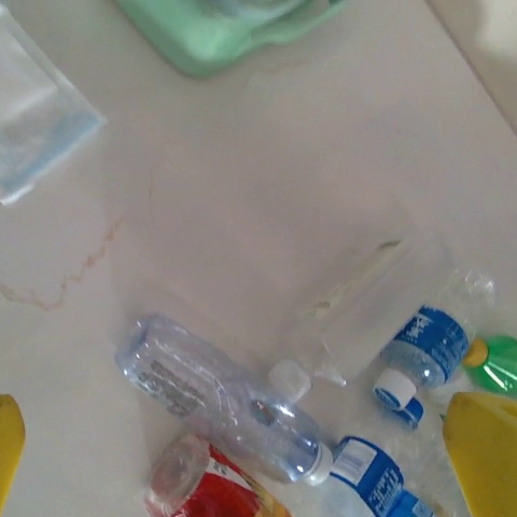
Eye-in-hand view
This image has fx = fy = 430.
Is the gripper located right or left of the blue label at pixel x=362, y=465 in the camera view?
left

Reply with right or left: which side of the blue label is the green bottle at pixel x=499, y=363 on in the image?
right

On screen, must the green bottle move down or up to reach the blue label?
down

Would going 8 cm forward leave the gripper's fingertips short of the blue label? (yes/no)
yes

